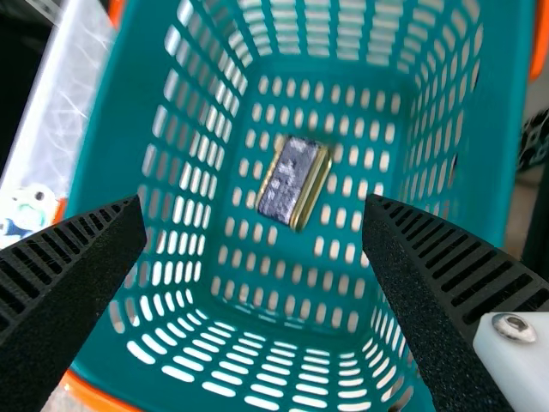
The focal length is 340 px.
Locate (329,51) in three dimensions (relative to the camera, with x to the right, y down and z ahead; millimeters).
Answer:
(55, -147, 330)

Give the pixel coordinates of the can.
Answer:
(293, 182)

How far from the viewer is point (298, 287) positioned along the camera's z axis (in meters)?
0.322

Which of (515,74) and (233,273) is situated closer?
(515,74)

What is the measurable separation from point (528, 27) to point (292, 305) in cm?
26.9

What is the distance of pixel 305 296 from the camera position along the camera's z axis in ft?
1.053

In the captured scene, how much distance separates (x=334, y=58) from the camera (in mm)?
335

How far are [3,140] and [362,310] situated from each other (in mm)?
443

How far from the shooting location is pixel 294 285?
1.060ft

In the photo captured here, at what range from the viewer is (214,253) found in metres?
0.334

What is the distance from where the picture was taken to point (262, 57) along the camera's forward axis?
1.125ft

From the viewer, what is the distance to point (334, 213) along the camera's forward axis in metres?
0.325

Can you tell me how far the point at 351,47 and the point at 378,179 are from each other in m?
0.130

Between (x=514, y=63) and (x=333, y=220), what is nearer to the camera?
(x=514, y=63)

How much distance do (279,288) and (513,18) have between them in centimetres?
26.6

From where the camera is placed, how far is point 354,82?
1.108 feet

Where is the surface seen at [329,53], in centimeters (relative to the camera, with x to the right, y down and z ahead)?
(5.5, -14.6, 33.1)

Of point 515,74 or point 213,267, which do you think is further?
point 213,267
